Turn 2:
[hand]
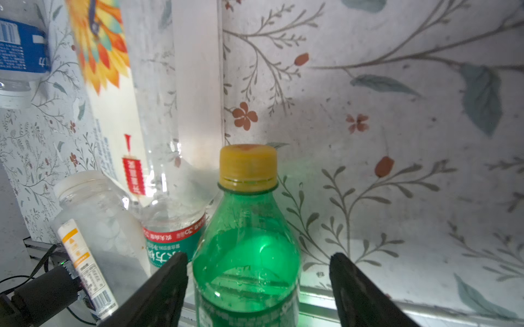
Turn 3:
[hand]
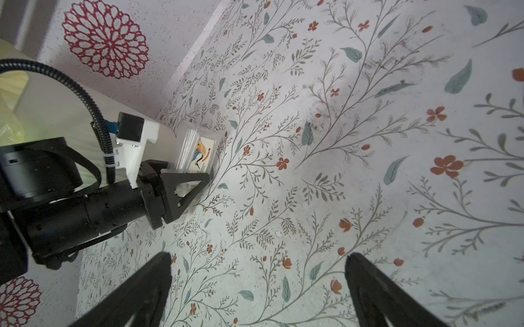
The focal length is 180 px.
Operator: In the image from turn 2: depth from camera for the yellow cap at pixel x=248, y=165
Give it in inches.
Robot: 3.3
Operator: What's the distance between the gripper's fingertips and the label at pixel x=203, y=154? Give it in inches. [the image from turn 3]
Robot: 10.5
